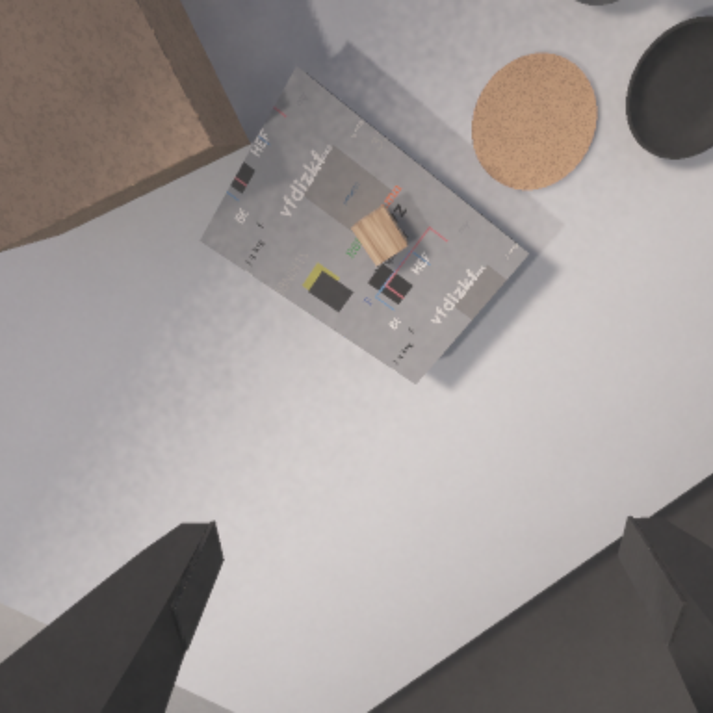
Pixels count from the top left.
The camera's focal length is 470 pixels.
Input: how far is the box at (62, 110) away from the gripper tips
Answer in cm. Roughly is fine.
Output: Close to 34 cm.
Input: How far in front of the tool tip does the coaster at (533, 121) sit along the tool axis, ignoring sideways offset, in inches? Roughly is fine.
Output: About 13 in.
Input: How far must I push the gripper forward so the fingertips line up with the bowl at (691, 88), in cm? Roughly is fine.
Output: About 32 cm.
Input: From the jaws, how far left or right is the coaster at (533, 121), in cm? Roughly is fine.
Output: Probably 10 cm right.
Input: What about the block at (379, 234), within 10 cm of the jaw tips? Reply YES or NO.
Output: NO
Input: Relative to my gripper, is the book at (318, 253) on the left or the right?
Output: Left, no doubt.
